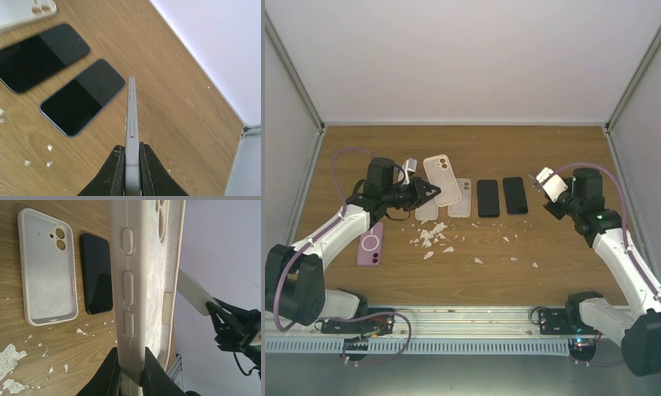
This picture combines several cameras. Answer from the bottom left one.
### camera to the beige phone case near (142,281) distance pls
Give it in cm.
5.8

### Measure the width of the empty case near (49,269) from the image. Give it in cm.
8.0

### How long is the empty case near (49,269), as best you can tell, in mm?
153

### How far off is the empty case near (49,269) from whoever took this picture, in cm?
22.6

